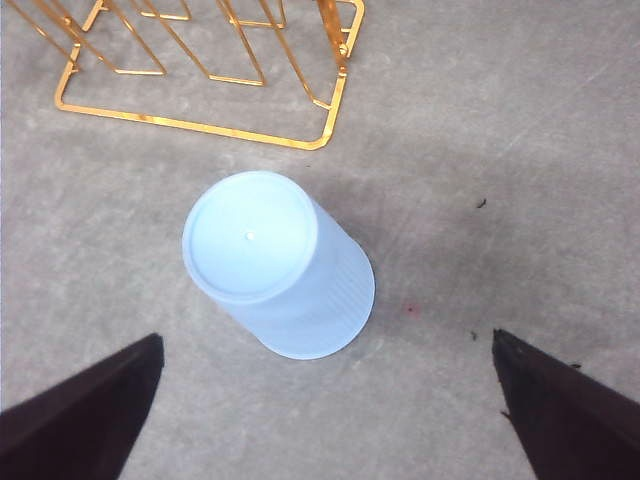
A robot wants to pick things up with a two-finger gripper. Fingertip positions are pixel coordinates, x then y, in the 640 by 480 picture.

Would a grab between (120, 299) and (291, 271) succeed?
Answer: No

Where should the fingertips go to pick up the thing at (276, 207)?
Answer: [[222, 332], [342, 205]]

